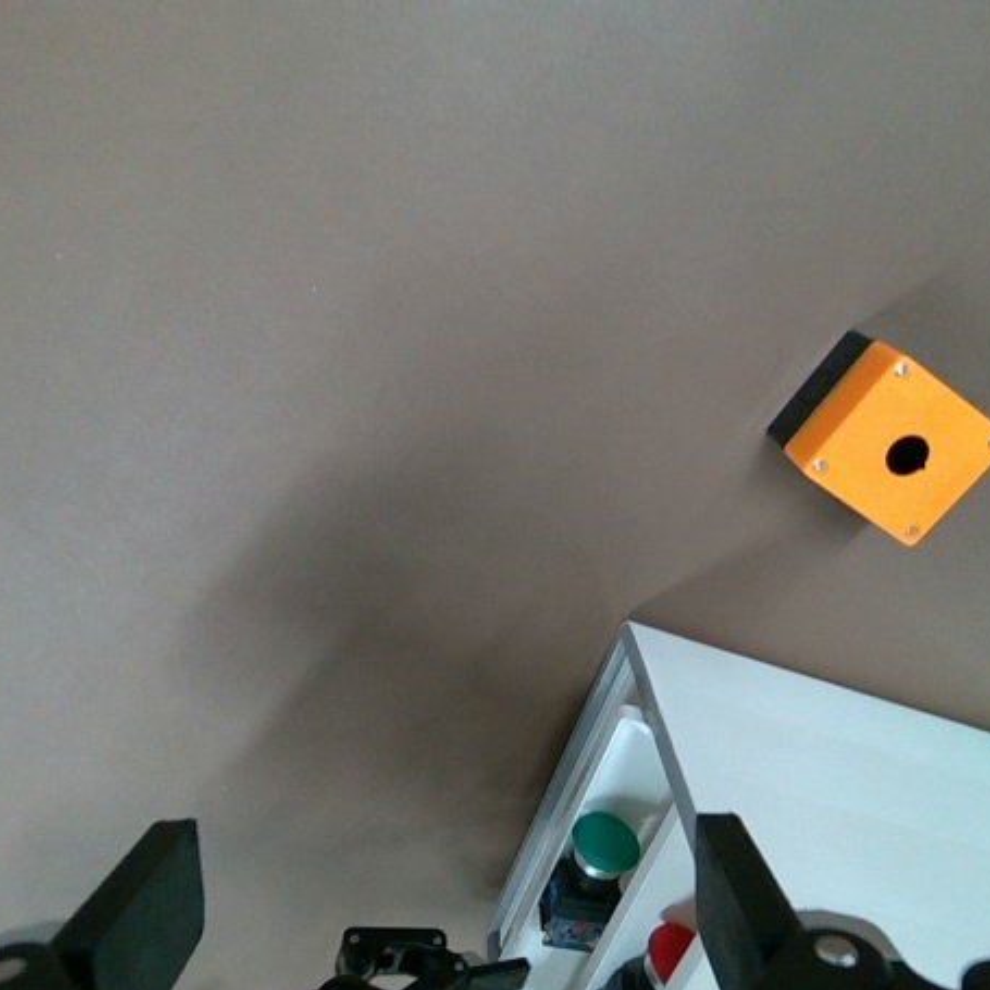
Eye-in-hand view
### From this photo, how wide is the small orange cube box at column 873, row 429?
Roughly 9.7 cm.

